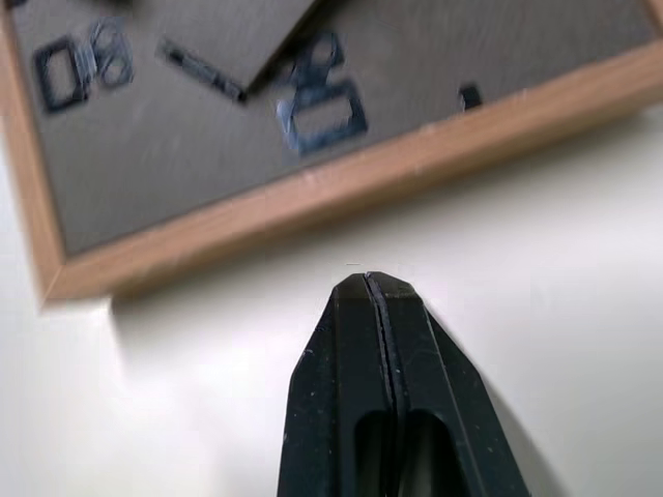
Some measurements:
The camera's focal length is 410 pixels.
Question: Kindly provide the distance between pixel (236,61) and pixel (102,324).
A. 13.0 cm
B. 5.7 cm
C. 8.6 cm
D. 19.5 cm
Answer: C. 8.6 cm

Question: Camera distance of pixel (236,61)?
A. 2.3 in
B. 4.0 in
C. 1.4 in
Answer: B. 4.0 in

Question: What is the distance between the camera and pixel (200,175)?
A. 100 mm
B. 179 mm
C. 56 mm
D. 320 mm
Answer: A. 100 mm

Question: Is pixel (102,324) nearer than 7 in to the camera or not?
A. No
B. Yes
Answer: B. Yes

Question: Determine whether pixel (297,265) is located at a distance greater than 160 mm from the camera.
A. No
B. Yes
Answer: A. No

